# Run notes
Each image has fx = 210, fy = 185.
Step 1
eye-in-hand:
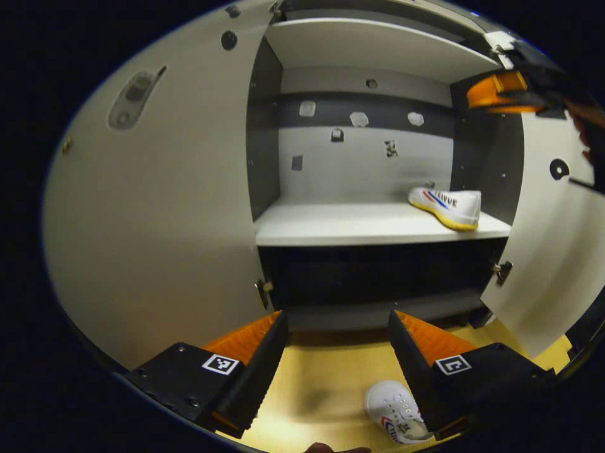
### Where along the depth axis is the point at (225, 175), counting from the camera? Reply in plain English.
Looking through the camera, the point at (225, 175) is about 7.9 inches away.

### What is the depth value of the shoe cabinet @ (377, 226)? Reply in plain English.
The shoe cabinet @ (377, 226) is at a depth of 10.9 inches.

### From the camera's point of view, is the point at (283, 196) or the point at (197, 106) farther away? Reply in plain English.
From the camera's viewpoint, the farther of the point at (197, 106) and the point at (283, 196) is the point at (283, 196).

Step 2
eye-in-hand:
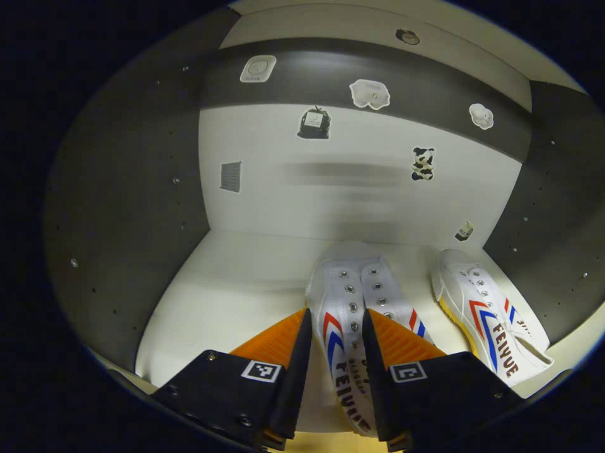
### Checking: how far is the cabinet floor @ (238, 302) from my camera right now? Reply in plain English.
The depth of the cabinet floor @ (238, 302) is 7.9 inches.

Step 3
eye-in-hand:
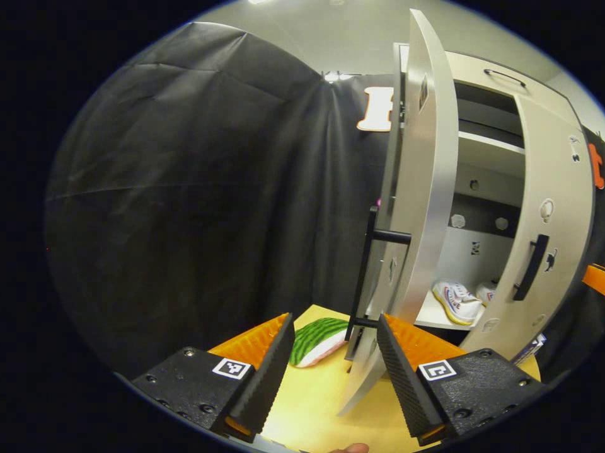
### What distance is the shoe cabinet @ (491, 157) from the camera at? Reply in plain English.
Measured from the camera, the shoe cabinet @ (491, 157) is 11.3 inches away.

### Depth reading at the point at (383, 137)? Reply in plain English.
Along the camera's viewing axis, the point at (383, 137) is 27.7 inches out.

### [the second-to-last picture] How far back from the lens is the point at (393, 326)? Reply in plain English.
Looking through the camera, the point at (393, 326) is about 4.2 inches away.

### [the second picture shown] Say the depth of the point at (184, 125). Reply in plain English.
The range from the camera to the point at (184, 125) is 7.0 inches.

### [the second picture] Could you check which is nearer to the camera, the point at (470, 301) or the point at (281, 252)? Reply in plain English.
Of the point at (470, 301) and the point at (281, 252), the camera is closer to the point at (470, 301).

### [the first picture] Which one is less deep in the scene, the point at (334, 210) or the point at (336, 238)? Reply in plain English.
Checking the point at (334, 210) against the point at (336, 238), the one with less depth is the point at (336, 238).

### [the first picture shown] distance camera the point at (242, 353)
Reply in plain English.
The range from the camera to the point at (242, 353) is 3.4 inches.

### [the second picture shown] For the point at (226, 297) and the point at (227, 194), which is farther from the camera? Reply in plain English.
Given the point at (226, 297) and the point at (227, 194), the farther one from the lens is the point at (227, 194).

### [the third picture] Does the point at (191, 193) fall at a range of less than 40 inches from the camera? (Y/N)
Y

